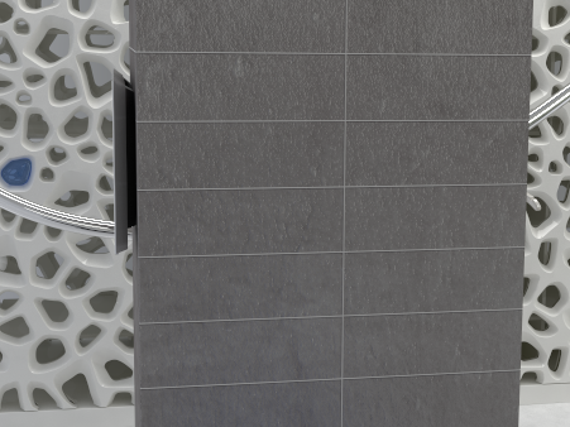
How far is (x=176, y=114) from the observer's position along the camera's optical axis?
218 cm

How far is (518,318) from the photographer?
2356mm

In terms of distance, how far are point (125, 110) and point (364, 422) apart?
0.81m

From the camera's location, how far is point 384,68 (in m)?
2.23

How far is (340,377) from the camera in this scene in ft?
7.60

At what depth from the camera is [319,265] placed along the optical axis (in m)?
2.27

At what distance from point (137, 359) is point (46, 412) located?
2.88m

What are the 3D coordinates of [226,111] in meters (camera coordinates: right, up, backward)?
(-0.11, 0.20, -2.20)

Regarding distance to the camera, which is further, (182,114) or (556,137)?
(556,137)

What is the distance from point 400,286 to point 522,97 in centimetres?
46

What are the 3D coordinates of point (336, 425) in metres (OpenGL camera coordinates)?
(0.11, -0.44, -2.33)

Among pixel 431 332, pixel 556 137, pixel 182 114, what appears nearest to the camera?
pixel 182 114

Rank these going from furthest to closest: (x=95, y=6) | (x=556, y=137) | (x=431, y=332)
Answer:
(x=556, y=137) > (x=95, y=6) > (x=431, y=332)

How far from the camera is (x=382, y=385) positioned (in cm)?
233

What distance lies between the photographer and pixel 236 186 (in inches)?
87.5

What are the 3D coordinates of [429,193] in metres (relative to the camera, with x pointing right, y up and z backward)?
(0.30, 0.04, -2.28)

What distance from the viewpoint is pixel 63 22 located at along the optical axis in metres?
5.01

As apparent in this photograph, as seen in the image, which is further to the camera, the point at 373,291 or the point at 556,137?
the point at 556,137

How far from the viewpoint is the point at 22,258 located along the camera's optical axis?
5.13 metres

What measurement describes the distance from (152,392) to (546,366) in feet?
12.2

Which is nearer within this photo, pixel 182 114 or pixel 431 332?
pixel 182 114

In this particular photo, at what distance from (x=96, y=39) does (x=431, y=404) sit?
5.34m

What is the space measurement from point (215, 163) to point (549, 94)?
3.51 meters
